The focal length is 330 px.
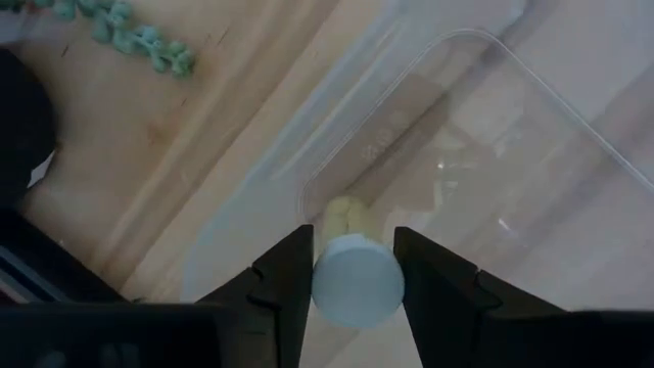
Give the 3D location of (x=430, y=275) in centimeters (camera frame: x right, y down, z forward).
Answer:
(2.4, 2.1, 7.7)

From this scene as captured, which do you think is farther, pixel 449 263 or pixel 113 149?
pixel 113 149

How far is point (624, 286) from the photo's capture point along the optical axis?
0.15m

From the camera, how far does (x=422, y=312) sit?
0.08m

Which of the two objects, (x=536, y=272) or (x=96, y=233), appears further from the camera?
(x=96, y=233)

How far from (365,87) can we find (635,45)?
0.352 feet

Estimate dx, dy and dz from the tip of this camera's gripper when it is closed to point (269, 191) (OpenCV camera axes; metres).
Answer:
(-0.040, -0.017, 0.053)

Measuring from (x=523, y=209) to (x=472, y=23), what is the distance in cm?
8.4

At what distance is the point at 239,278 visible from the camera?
70 mm

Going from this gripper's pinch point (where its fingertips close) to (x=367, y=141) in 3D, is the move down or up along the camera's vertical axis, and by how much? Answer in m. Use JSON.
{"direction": "up", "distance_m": 0.040}

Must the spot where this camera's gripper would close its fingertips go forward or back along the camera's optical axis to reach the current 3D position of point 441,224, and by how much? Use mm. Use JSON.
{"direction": "forward", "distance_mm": 45}

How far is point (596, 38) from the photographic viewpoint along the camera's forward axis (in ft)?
0.43

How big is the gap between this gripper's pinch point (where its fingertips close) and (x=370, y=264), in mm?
19

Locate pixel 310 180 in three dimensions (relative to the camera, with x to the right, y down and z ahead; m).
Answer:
(-0.009, -0.003, 0.159)

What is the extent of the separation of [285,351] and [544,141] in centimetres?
13.6

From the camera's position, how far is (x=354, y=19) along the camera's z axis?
14.2cm

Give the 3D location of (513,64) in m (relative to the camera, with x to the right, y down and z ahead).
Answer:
(0.077, -0.051, 0.137)

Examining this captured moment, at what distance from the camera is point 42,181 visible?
0.18 m

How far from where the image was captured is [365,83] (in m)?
0.15

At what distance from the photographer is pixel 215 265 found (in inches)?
6.91

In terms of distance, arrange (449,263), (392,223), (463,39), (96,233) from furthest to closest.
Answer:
(96,233), (392,223), (463,39), (449,263)

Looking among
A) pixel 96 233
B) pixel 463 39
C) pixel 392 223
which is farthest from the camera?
pixel 96 233

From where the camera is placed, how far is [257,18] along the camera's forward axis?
147 mm

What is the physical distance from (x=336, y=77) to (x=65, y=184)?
0.509ft

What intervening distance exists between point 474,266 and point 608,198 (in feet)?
0.36

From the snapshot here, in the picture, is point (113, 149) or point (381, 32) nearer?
point (381, 32)

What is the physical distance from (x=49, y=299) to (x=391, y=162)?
0.626 ft
